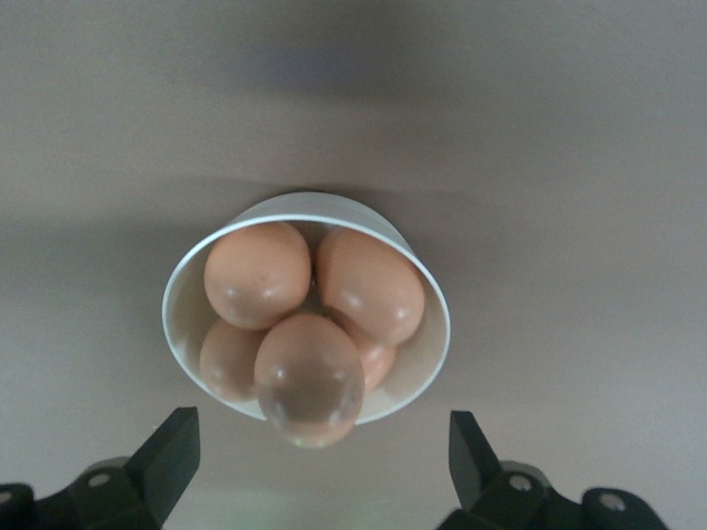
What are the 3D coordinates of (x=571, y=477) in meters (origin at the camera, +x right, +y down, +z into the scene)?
(0.164, 0.161, 0.322)

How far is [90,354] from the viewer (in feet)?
0.822

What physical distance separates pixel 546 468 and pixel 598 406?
7.3 cm

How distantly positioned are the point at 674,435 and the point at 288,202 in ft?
1.013

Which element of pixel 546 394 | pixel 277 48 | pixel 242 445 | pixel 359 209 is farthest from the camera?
pixel 242 445

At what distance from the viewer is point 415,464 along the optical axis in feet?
1.025

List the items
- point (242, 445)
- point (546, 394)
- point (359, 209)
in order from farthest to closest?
point (242, 445)
point (546, 394)
point (359, 209)

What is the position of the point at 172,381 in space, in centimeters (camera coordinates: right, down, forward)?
(-11.3, 7.1, 26.3)

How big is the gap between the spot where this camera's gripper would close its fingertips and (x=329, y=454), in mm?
161

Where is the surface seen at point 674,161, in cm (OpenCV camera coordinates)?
(13.6, -4.5, 18.1)

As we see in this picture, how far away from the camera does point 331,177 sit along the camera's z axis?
0.186 m

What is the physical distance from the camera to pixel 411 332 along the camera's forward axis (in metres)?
0.171

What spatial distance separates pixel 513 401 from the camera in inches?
10.68

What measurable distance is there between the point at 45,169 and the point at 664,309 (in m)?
0.311

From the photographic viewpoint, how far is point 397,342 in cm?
17.4

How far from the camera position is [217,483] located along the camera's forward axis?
0.330m

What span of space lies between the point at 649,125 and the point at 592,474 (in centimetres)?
26.6

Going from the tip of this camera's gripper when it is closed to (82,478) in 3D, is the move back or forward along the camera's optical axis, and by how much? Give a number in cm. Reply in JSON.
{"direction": "back", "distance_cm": 5.8}

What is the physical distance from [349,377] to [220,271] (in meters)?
0.062

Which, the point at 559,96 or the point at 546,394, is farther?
the point at 546,394

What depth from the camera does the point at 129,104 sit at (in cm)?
17.0

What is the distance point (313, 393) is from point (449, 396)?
142 mm

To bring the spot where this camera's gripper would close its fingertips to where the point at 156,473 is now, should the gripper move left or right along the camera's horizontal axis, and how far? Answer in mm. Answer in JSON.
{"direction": "left", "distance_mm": 45}

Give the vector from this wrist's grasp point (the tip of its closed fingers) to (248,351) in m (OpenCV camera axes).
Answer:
(-0.035, -0.024, 0.017)

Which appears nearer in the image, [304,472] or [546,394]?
[546,394]

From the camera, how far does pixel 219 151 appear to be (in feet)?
0.591
